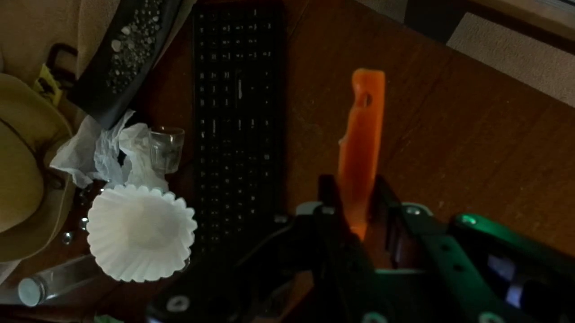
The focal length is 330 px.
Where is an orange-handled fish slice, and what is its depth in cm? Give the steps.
Position in the image: (360, 142)
Opposite edges: (340, 151), (377, 156)
Size in pixels = √((377 - 340)² + (156 - 151)²) = 37 px
Physical size ≈ 1.7 cm
Distance = focal length × physical size / size in pixels = 330 × 1.7 / 37 = 15.2 cm
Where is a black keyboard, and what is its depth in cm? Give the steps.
Position in the image: (238, 37)
Opposite edges: (194, 128), (284, 128)
Size in pixels = 284 - 194 = 90 px
Physical size ≈ 13.2 cm
Distance = focal length × physical size / size in pixels = 330 × 13.2 / 90 = 48.4 cm
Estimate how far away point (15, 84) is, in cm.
54.2
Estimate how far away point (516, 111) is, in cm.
39.1
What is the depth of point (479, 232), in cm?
11.3
